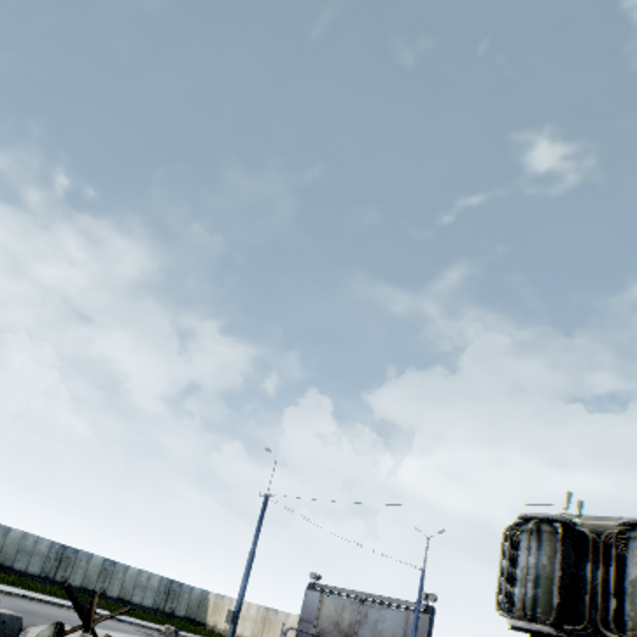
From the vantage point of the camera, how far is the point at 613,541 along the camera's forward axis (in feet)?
45.2

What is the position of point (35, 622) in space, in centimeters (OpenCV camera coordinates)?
(-1039, 1129, 1780)

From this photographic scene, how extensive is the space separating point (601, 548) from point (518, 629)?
2866 mm

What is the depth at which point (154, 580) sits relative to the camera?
149 ft

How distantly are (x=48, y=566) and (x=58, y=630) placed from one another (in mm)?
31743

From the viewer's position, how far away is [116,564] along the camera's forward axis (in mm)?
43260

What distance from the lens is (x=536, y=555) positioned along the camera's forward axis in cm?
1476

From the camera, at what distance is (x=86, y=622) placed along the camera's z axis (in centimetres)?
1327

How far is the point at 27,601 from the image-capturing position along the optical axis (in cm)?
2448

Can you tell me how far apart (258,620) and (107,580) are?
43.4ft

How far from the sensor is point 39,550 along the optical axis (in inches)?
1533

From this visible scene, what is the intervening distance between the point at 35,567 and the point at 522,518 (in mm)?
38326

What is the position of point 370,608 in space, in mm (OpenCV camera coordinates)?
(3513, 21046, 38566)

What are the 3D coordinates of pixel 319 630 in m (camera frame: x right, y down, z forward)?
(-0.04, 24.00, 40.02)

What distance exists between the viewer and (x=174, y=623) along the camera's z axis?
39.5 m

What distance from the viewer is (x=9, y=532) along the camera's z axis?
37.7m

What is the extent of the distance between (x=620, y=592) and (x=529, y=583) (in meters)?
2.25
